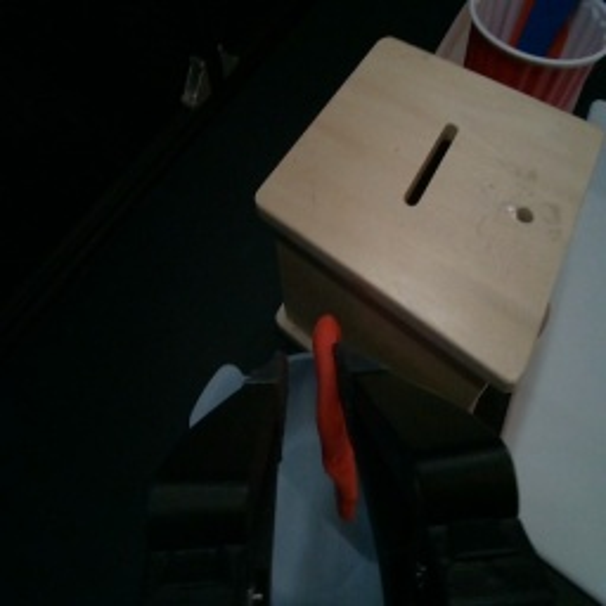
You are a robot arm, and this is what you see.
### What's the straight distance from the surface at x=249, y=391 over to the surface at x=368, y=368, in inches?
It's about 1.5 inches.

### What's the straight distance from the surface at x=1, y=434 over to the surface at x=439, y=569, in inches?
It's about 15.7 inches.

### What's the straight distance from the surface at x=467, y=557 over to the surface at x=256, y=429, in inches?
It's about 1.9 inches.

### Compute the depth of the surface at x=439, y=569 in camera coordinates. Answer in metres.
Maybe 0.066 metres.

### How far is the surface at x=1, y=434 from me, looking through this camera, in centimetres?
The depth is 32.8 centimetres.

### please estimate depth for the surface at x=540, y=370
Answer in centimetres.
Looks like 29.4 centimetres.

